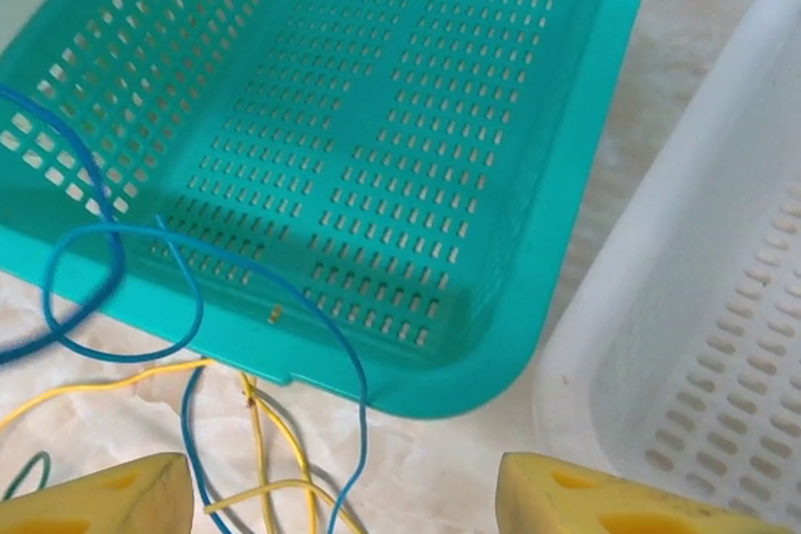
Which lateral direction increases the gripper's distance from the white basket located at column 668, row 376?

left

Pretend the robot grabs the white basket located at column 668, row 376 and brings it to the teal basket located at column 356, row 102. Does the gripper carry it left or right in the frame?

left

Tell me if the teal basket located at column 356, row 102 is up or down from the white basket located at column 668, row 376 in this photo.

up

